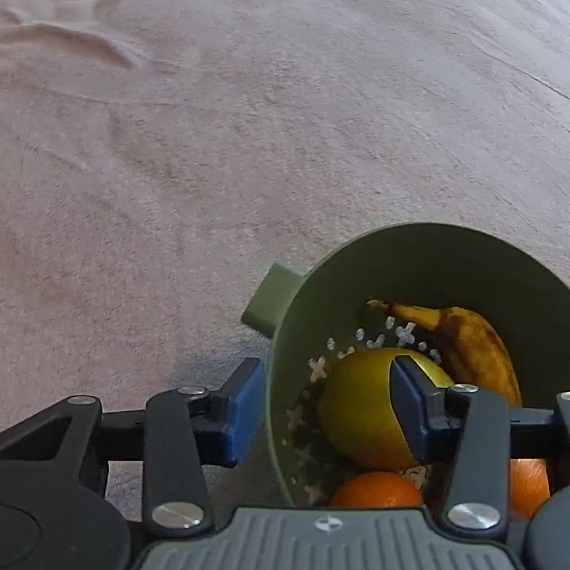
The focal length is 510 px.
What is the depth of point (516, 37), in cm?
63.9
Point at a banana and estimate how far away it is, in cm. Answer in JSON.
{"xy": [472, 351], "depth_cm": 27.2}
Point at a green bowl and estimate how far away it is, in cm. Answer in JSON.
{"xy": [315, 314], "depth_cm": 24.2}
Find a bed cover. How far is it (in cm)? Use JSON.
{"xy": [112, 82], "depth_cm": 34.5}
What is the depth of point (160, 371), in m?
0.25
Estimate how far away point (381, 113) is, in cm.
42.3
